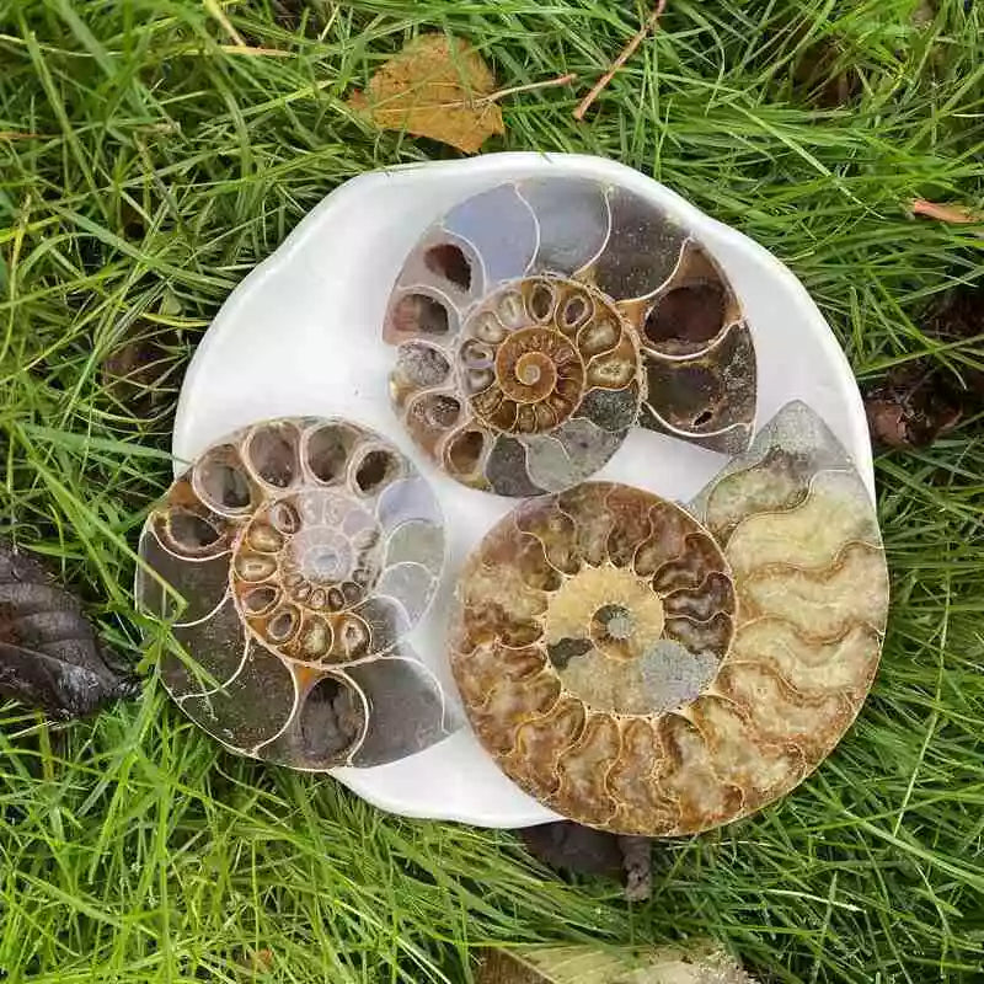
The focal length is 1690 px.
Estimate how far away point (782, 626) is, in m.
0.345
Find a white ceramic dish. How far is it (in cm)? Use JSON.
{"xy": [351, 364], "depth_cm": 34.5}
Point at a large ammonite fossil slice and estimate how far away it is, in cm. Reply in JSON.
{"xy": [677, 637], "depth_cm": 34.5}
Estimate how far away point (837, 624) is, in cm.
34.7
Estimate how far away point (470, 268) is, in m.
0.335
